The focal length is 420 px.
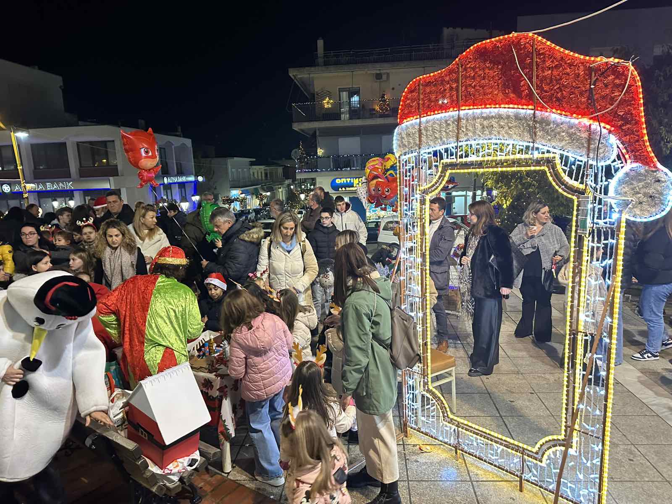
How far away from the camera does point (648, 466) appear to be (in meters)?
3.37

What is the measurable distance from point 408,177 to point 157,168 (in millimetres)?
5875

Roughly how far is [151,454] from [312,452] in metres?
1.08

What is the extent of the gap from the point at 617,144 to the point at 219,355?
11.4ft

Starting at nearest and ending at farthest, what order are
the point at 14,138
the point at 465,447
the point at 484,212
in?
the point at 465,447, the point at 484,212, the point at 14,138

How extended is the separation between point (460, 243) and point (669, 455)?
134 inches

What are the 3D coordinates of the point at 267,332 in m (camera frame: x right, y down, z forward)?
(-0.53, 0.62, 3.22)

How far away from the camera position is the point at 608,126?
2.60 m

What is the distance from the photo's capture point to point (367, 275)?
9.89ft

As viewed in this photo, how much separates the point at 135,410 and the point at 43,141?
1107 inches

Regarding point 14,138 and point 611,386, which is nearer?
point 611,386

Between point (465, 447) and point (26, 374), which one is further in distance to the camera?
point (465, 447)

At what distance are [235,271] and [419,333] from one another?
2438 millimetres

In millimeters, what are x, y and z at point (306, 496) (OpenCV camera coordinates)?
(-171, 1410, 2420)

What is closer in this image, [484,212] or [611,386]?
[611,386]

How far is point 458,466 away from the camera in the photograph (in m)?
3.56

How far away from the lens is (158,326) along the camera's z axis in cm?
324

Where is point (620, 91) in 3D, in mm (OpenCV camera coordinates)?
(1711, -965, 2527)

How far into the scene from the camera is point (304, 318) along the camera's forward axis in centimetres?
440

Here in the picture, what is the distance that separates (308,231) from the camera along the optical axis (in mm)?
7508

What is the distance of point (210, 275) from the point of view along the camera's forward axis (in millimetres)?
4434

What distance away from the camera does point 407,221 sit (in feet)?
12.5

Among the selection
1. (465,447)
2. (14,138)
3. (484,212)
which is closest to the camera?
(465,447)
